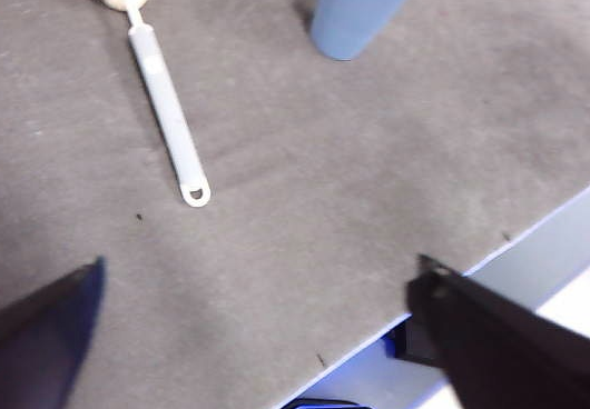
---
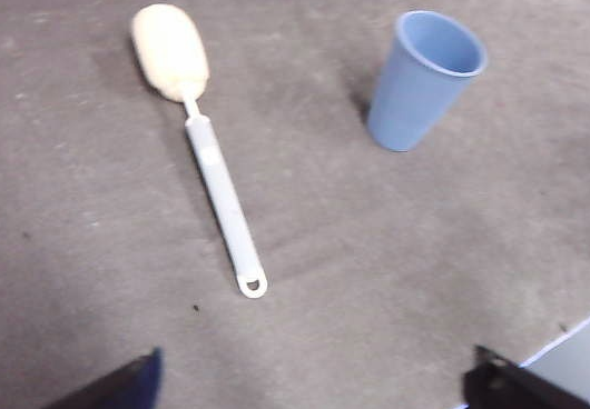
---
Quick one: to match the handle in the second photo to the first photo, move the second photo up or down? up
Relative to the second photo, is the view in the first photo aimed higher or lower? lower
